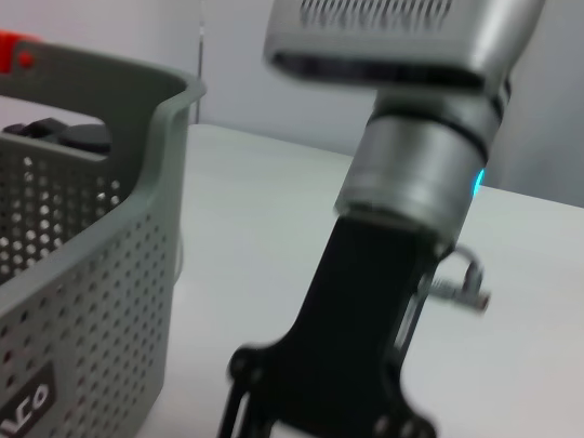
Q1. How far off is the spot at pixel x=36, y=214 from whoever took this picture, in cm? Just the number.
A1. 42.0

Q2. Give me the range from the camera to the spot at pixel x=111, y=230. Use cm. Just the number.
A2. 25.9

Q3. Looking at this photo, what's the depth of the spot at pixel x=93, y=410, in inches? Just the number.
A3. 11.7

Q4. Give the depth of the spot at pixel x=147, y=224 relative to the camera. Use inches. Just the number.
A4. 12.1

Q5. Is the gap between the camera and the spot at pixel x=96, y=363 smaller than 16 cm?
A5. No

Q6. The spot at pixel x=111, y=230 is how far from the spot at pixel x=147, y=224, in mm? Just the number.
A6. 49

